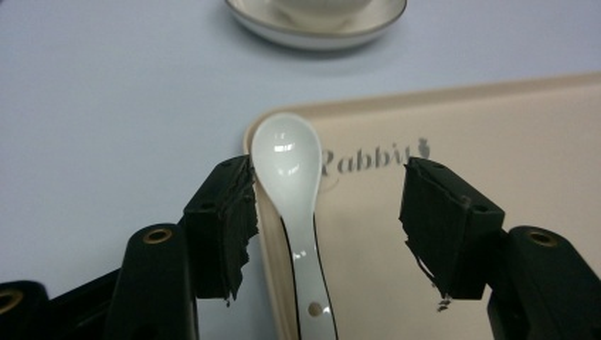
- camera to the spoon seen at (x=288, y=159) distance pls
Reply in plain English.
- The range from the camera to the spoon seen at (x=288, y=159) is 19.6 cm.
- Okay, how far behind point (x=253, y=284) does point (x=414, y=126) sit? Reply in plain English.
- The depth of point (x=414, y=126) exceeds that of point (x=253, y=284) by 7.4 cm.
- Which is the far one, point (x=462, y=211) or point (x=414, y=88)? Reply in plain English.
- Between point (x=414, y=88) and point (x=462, y=211), the one that lies farther from the camera is point (x=414, y=88).
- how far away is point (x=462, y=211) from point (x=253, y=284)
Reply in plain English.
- The real-world distance between point (x=253, y=284) and point (x=462, y=211) is approximately 11.6 cm.
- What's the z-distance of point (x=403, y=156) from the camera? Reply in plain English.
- Point (x=403, y=156) appears at a camera distance of 21.3 cm.
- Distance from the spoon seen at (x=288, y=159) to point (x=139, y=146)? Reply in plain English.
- Point (x=139, y=146) and the spoon seen at (x=288, y=159) sit about 10.3 cm from each other.
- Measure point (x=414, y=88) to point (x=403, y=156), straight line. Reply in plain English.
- The segment joining point (x=414, y=88) and point (x=403, y=156) has a length of 8.6 cm.
